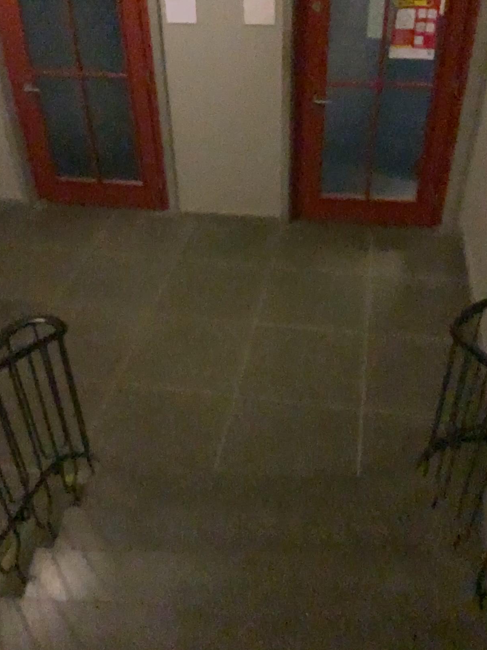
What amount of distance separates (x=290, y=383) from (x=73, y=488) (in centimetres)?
145

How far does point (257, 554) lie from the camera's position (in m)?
2.47

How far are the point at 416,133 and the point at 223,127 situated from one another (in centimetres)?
143

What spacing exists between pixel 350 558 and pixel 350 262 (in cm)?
267

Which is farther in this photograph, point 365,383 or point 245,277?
point 245,277

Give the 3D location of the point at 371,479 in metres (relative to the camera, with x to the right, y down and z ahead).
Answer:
(0.60, 0.73, 3.07)

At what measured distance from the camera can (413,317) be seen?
4.23 metres

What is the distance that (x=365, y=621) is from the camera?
82.6 inches

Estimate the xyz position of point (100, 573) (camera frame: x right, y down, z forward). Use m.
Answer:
(-0.51, 0.89, 2.35)

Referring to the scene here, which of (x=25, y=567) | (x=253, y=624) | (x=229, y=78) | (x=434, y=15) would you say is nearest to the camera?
(x=253, y=624)

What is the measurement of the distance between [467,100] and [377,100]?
2.03ft

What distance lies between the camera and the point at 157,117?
4.88 meters

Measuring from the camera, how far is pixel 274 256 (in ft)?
15.8

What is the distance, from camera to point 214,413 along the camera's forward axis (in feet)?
11.8

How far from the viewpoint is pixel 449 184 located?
478 centimetres

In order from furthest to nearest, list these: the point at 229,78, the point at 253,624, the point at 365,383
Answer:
1. the point at 229,78
2. the point at 365,383
3. the point at 253,624

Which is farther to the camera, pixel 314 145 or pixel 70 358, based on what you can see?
pixel 314 145

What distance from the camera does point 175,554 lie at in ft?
8.13

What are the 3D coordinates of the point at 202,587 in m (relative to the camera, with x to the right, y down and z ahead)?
(-0.14, 0.90, 2.25)

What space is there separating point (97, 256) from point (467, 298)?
2.69 meters

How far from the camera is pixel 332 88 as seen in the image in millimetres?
4610

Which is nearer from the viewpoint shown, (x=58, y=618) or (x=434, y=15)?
(x=58, y=618)

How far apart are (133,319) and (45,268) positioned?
0.97m
